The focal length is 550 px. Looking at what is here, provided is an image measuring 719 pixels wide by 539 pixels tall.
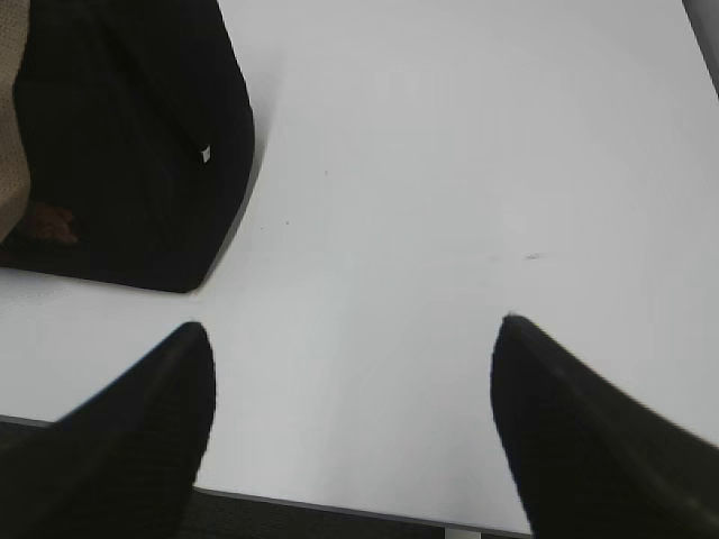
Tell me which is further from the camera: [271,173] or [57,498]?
[271,173]

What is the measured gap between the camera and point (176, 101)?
31.7cm

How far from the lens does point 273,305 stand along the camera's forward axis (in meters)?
0.37

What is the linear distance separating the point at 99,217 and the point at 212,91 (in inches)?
4.21

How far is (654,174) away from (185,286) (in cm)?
36.8

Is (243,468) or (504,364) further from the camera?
(243,468)

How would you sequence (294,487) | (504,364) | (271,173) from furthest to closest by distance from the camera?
(271,173) → (294,487) → (504,364)

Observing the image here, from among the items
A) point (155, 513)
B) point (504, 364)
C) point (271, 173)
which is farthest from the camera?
point (271, 173)

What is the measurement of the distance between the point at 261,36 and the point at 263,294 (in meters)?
0.28

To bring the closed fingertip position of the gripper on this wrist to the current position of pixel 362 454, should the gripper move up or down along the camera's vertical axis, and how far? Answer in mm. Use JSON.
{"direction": "down", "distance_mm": 93}

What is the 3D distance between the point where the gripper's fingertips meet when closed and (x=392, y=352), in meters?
0.24

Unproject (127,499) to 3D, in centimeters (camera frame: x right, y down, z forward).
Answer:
(-3.3, 3.5, 7.8)

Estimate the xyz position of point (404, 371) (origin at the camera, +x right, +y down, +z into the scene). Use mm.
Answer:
(27, 77, 348)

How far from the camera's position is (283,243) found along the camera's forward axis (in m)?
0.40

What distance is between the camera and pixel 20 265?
1.213ft

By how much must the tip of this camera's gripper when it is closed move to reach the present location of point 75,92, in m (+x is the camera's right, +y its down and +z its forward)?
(-0.136, -0.100, 0.145)

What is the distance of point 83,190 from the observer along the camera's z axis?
1.019 ft

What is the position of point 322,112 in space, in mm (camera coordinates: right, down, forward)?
(-34, -117, 475)

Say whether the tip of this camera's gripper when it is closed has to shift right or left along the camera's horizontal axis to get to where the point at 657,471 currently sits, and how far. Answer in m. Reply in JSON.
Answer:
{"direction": "right", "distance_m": 0.037}

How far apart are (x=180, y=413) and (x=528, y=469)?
0.06 metres

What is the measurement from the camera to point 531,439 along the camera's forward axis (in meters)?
0.10

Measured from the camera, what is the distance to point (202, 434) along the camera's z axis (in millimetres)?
112

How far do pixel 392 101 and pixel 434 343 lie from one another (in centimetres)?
22.9

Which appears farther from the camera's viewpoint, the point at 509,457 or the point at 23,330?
the point at 23,330

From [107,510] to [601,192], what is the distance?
0.43 m

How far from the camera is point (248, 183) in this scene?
16.92 inches

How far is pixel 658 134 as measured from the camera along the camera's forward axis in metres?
0.47
